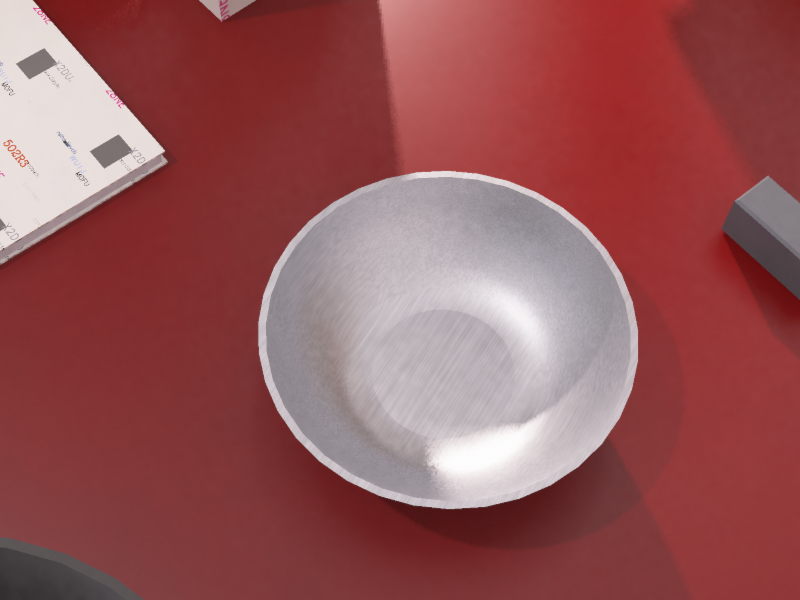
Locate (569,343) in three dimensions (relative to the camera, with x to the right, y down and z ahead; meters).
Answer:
(0.071, 0.018, 0.502)

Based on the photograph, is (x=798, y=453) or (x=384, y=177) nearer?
(x=798, y=453)

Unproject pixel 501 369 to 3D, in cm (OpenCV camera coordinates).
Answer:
(4.3, 3.0, 50.8)

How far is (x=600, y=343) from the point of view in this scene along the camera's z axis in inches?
19.25

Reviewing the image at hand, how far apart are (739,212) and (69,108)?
0.313 metres

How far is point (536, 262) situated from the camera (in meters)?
0.513

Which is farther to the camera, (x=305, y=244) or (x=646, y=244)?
(x=646, y=244)

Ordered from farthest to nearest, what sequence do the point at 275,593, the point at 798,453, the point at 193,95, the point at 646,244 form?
1. the point at 193,95
2. the point at 646,244
3. the point at 798,453
4. the point at 275,593

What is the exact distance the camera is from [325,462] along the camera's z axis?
44.2cm

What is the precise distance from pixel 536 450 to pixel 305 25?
0.257 metres

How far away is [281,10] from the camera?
23.98 inches

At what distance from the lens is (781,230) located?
1.702 ft

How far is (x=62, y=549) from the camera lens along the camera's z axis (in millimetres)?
471

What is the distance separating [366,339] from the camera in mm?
513

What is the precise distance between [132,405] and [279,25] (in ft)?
0.709

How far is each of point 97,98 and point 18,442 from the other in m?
0.173

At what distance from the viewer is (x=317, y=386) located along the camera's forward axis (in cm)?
49.0

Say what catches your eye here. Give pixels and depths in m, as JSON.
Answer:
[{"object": "bowl", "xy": [448, 339], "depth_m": 0.514}]
